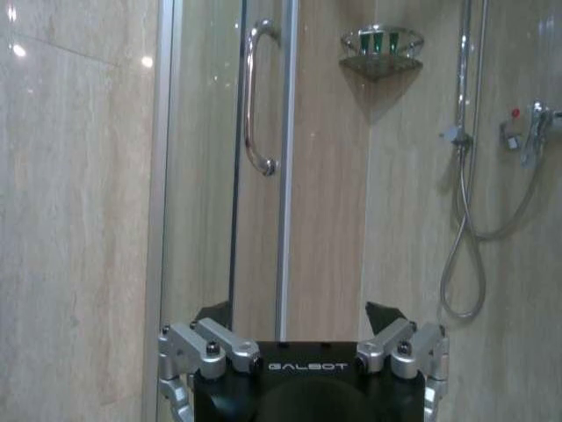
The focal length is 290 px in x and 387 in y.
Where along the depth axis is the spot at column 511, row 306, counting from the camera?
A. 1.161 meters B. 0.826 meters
B.
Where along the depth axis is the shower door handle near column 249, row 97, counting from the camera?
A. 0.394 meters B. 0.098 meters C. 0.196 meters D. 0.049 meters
A.
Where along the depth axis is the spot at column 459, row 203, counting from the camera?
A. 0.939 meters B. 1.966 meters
A.
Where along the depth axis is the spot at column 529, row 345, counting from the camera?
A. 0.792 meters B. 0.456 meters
A.
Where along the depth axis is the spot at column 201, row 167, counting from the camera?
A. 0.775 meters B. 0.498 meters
A.
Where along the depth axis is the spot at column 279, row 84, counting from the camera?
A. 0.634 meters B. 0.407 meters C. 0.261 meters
B.
